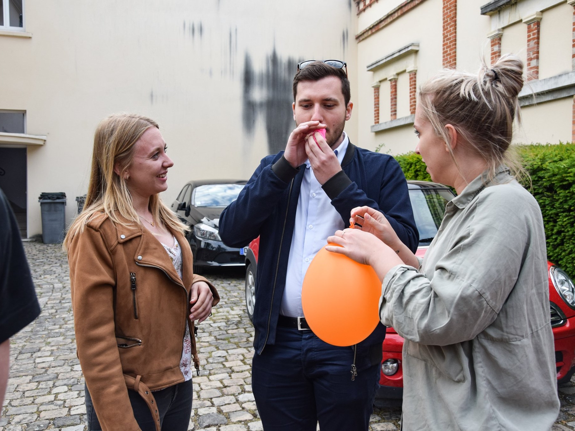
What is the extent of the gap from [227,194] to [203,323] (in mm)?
3934

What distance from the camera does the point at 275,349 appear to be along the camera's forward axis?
206 cm

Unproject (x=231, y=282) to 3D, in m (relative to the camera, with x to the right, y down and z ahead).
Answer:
(-1.04, 1.24, 8.83)

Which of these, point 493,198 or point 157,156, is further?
point 157,156

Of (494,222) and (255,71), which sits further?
(255,71)

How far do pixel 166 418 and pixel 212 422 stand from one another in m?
1.79

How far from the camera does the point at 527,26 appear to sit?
29.1 feet

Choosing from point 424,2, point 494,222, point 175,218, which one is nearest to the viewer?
point 494,222

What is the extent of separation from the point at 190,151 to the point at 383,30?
23.4 feet

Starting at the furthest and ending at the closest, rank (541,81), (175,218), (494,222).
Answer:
(541,81) > (175,218) > (494,222)

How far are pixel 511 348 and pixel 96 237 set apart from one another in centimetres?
147

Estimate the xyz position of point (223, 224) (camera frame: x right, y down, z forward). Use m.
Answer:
(-0.30, 0.04, 2.23)

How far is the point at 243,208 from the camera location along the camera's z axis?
82.9 inches

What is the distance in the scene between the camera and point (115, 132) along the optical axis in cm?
205

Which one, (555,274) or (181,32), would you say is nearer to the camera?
(555,274)

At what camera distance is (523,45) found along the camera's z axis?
354 inches

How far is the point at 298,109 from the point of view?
7.17 ft

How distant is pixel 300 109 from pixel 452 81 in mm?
837

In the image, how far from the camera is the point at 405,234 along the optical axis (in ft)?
6.68

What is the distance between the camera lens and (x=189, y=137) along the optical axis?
15538 millimetres

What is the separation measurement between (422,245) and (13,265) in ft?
12.9

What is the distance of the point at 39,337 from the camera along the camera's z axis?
19.1ft

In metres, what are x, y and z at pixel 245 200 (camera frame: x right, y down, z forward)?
(-0.18, -0.06, 2.10)
